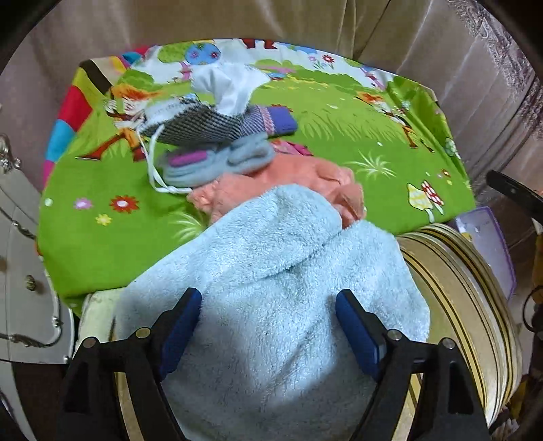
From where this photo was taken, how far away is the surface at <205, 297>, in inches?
4 in.
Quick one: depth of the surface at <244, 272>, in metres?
0.12 m.
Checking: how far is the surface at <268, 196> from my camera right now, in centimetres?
14 cm.
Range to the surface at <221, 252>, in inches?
5 in.
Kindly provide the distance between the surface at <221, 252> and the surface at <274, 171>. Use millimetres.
113 mm.
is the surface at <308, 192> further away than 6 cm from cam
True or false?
True.
